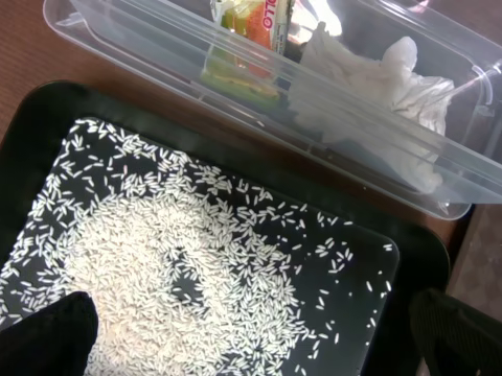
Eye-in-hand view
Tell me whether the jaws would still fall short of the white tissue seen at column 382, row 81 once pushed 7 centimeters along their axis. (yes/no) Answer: yes
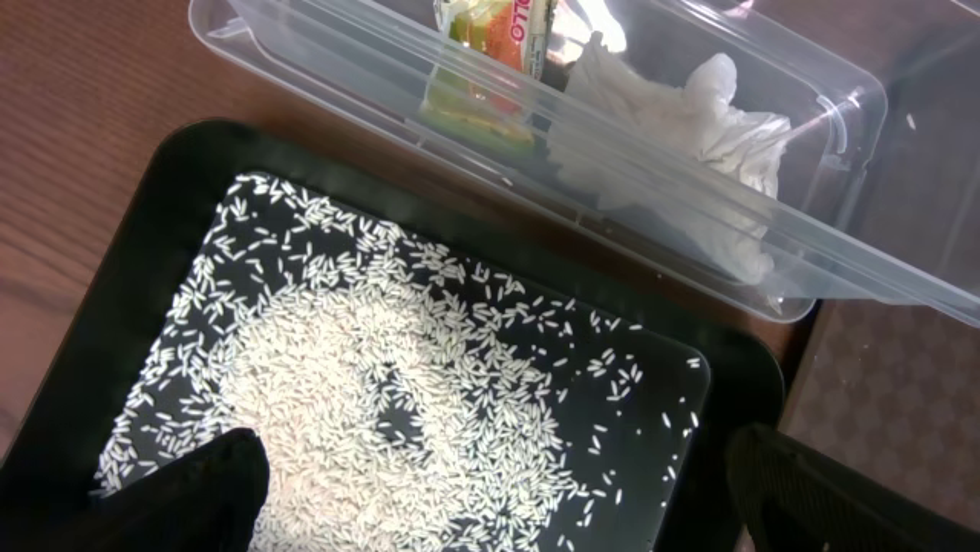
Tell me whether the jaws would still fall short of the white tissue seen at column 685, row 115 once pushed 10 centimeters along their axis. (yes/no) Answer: yes
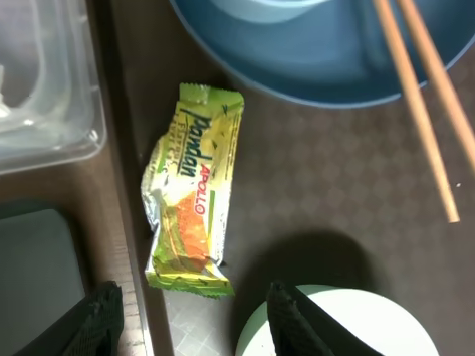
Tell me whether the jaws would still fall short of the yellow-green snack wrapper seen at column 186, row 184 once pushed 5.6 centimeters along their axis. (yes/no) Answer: yes
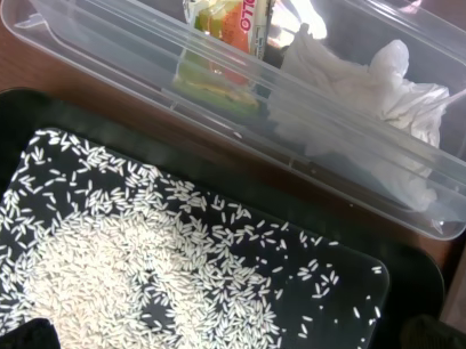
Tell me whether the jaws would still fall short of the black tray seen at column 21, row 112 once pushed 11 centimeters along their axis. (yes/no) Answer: yes
